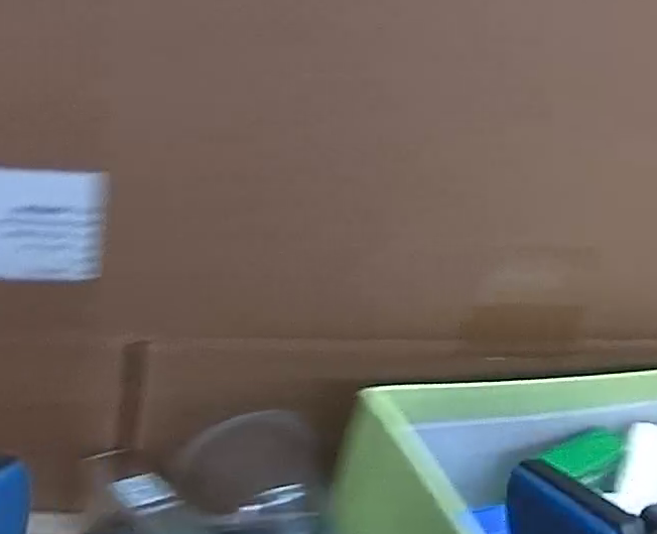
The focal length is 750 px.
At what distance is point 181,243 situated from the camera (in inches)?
10.51

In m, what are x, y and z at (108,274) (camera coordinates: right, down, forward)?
(-0.079, 0.003, 0.262)

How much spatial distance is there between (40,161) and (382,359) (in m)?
0.16

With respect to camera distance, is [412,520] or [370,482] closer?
[412,520]

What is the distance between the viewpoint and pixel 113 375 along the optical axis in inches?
11.09

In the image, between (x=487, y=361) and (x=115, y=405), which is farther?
(x=487, y=361)

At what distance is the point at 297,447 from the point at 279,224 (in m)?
0.09

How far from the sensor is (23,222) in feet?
0.80

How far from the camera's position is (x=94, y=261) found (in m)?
0.26

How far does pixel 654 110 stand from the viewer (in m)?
0.31

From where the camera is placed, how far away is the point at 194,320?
283mm

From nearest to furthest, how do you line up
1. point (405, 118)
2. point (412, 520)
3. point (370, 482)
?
point (412, 520)
point (370, 482)
point (405, 118)

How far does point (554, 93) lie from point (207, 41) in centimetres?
14.1

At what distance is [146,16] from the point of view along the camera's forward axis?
226 millimetres

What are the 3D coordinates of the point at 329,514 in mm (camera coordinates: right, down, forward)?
(1, 90, 263)

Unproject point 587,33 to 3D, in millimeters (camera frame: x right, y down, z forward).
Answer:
(106, -94, 280)

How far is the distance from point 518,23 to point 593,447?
175 millimetres

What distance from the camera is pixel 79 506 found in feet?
0.96

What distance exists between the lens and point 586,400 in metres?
0.31

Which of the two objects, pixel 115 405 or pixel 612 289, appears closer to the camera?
pixel 115 405

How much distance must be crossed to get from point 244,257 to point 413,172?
7.2 cm

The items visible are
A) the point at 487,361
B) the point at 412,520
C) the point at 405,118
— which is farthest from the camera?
the point at 487,361

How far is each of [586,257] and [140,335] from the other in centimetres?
20.3
